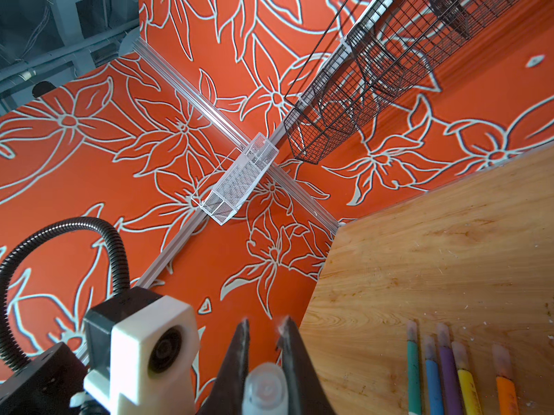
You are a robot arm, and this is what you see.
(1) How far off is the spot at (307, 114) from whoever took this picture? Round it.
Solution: 64cm, roughly.
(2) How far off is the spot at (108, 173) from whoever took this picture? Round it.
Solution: 61cm, roughly.
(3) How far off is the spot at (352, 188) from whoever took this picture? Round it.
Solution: 77cm, roughly.
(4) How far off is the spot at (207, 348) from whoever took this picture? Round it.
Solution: 60cm, roughly.
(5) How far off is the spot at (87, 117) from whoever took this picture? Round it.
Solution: 63cm, roughly.
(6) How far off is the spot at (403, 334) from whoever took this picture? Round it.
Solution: 43cm, roughly.
